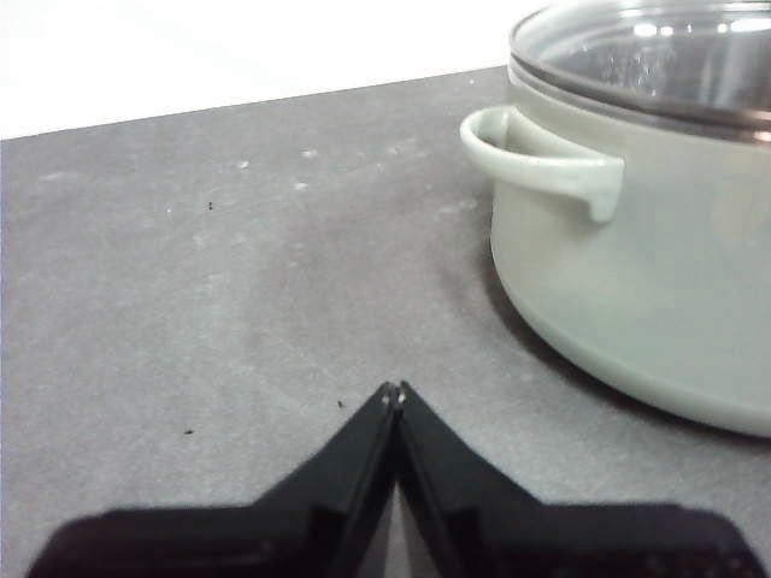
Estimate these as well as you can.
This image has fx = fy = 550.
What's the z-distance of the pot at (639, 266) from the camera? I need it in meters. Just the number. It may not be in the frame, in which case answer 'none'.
0.204

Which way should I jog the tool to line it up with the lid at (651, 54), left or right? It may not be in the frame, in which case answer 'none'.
right

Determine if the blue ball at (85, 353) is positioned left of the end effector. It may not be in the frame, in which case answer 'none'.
none

